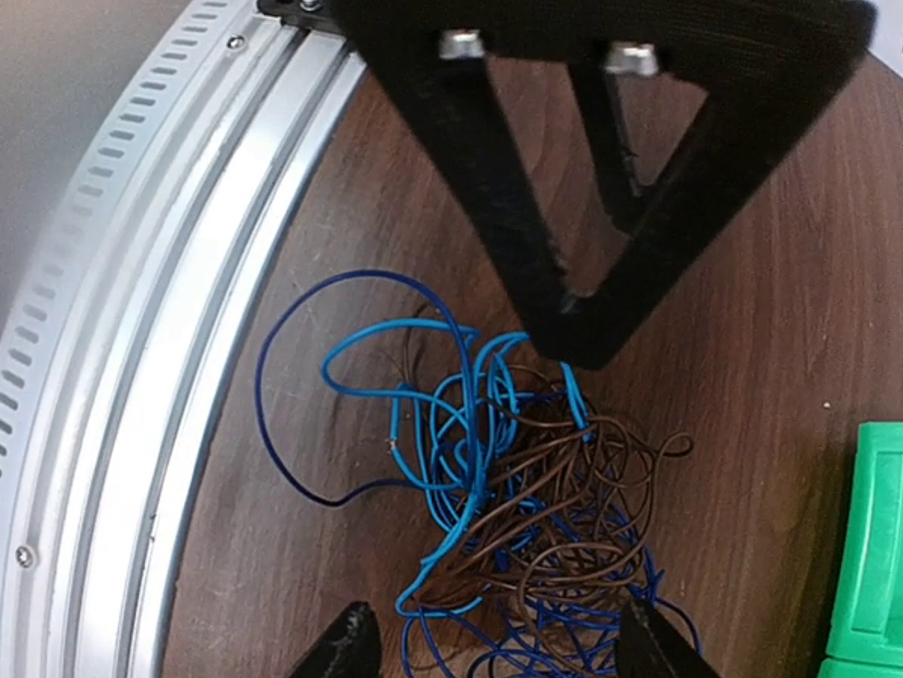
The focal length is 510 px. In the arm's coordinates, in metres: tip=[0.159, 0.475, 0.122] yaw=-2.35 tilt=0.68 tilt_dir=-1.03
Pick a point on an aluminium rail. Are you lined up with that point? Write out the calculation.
Aluminium rail: at (138, 376)
Spot straight below the gripper: (448, 561)
Error right in the picture ≈ -0.134 m
Error up in the picture ≈ 0.069 m
Picture right, in the arm's axes = (cos(yaw), sin(yaw)) = (cos(-2.35), sin(-2.35)) = (-0.703, -0.711)
Picture up, in the arm's axes = (-sin(yaw), cos(yaw)) = (0.711, -0.703)
Move = error right × picture right + error up × picture up = -0.134 × (-0.703, -0.711) + 0.069 × (0.711, -0.703) = (0.143, 0.047) m
Target = tip + move = (0.159, 0.475) + (0.143, 0.047) = (0.302, 0.522) m
Distance to move = √(0.143² + 0.047²) = 0.151 m
Lined up (within 0.02 m)? 0.151 ≥ 0.02, so no
